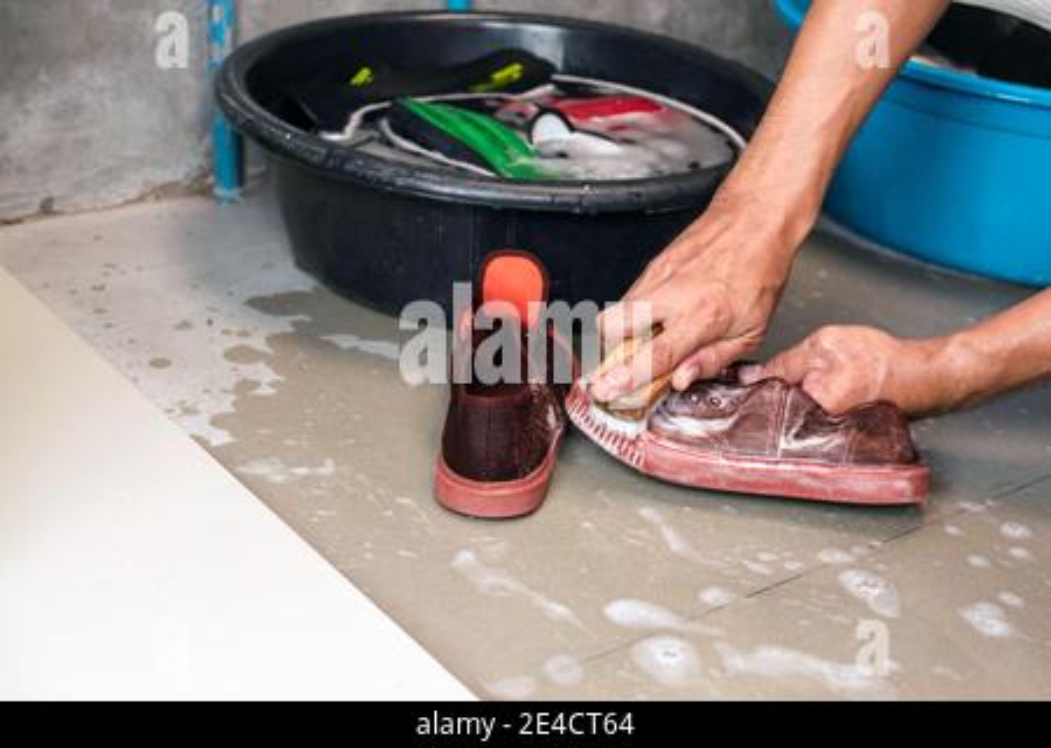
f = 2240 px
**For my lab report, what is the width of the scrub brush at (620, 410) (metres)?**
0.06 m.

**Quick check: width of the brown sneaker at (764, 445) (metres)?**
0.09 m.

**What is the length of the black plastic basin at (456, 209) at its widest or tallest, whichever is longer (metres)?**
0.44 m.

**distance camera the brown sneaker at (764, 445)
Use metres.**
1.74 m.

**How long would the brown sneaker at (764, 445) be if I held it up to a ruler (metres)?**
0.28 m.

